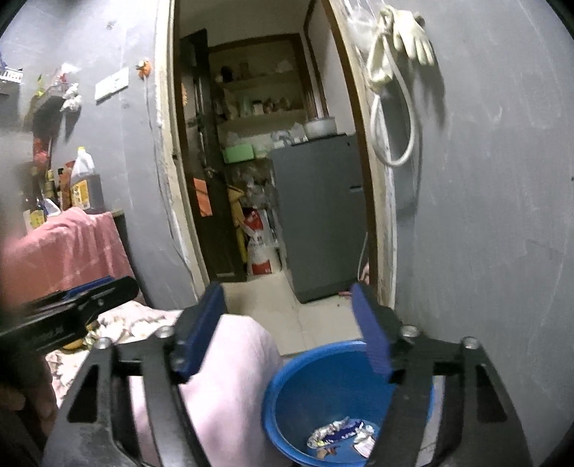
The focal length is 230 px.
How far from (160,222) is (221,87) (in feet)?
5.239

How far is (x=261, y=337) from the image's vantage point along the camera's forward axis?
0.369 metres

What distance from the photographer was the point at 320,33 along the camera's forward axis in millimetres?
1184

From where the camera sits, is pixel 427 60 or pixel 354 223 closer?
pixel 427 60

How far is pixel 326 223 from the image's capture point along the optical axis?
3.751 feet

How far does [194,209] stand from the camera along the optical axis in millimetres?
788

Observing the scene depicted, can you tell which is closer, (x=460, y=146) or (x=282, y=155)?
(x=460, y=146)

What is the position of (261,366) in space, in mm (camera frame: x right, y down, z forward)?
(-39, 208, 314)

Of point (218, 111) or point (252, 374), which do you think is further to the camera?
point (218, 111)

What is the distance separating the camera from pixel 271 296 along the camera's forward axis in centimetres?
142.0

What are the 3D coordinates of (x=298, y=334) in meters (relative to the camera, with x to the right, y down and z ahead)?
(0.057, 0.487, 1.030)

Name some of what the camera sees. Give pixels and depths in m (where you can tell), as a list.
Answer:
- blue bucket (289,398): 0.348 m
- grey fridge (319,215): 1.129 m
- white cord (400,78)

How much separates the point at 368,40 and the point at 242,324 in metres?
0.856

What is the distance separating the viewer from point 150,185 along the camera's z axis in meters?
0.674

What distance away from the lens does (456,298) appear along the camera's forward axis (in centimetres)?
55.8

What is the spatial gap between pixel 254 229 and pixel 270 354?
1338mm

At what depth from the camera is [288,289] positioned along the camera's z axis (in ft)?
4.803
